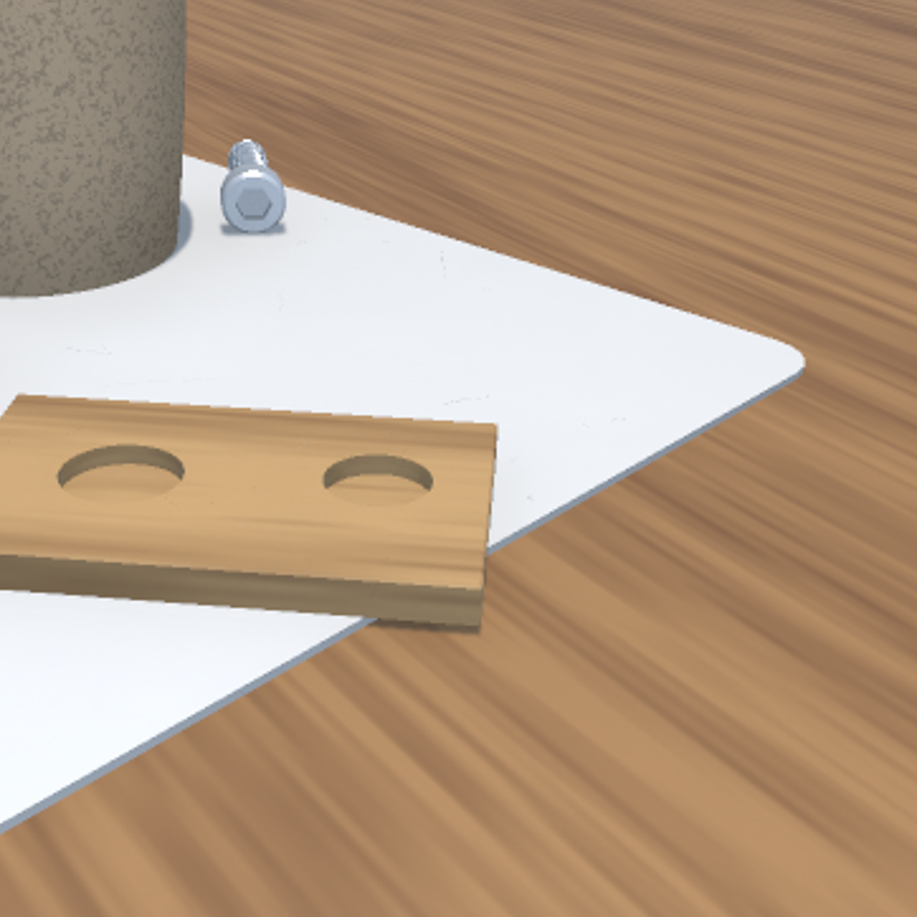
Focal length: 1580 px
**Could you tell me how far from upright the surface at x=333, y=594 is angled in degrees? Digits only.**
0

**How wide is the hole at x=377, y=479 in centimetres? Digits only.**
2

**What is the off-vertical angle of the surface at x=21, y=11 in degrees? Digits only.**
2

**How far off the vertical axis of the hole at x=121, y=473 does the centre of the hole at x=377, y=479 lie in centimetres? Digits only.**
5

